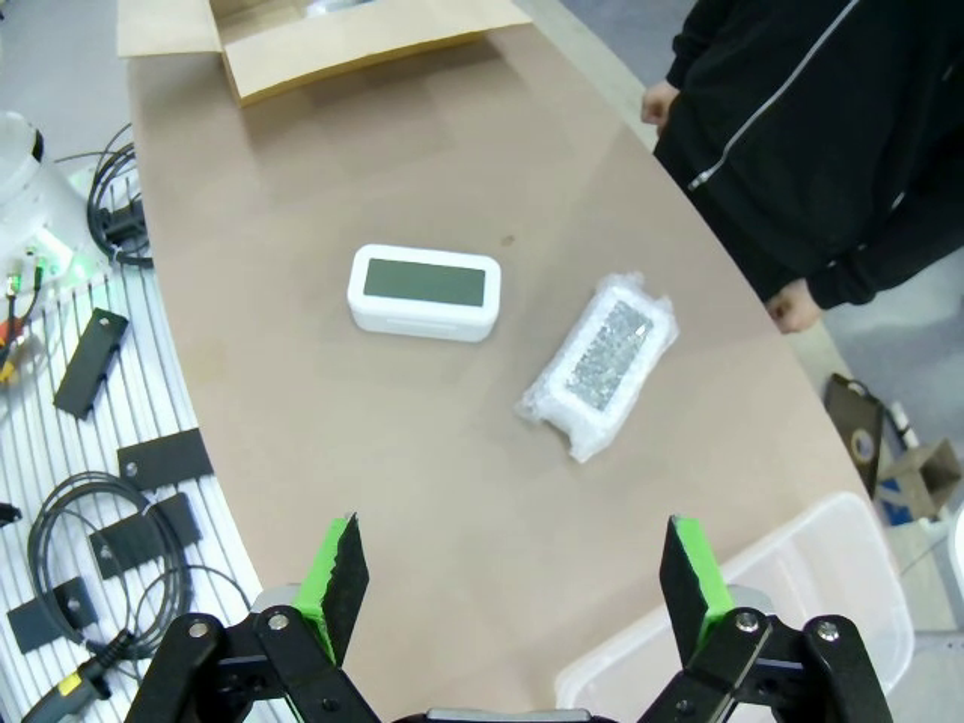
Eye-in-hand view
How wide do my fingers need to spread to hold the white clock at pixel (425,291) (mm)? Around 78 mm, I'd say.
The white clock at pixel (425,291) is how far from the camera (mm)? Looks like 482 mm.
Give me a length estimate for the white clock at pixel (425,291). (Unit: mm) around 137 mm
